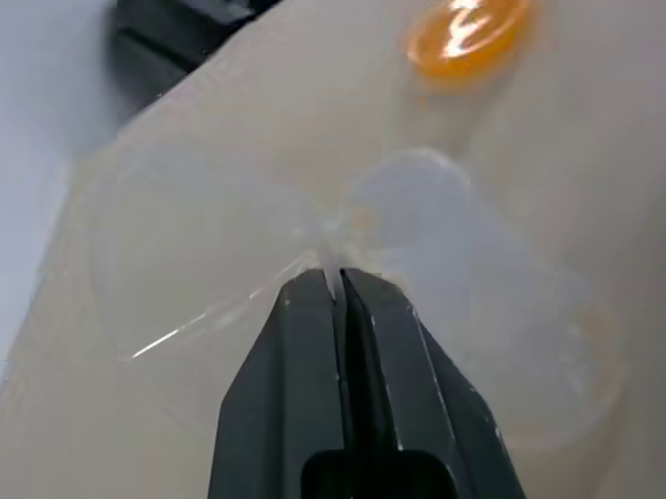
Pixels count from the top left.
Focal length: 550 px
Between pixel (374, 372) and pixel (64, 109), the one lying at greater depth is pixel (64, 109).
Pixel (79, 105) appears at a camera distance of thirty-three inches.
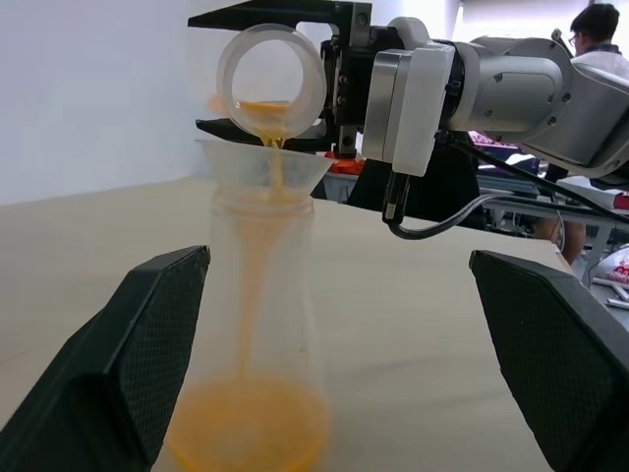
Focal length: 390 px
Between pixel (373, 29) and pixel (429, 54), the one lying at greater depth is pixel (373, 29).
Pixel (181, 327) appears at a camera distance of three inches.
